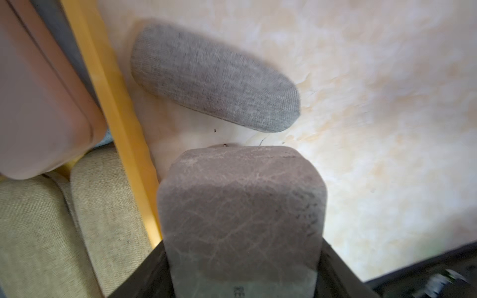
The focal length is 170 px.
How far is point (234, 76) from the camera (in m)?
0.148
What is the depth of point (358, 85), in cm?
20.9
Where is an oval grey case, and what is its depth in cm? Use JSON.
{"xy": [187, 68], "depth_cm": 14.1}
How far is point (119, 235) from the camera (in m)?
0.150
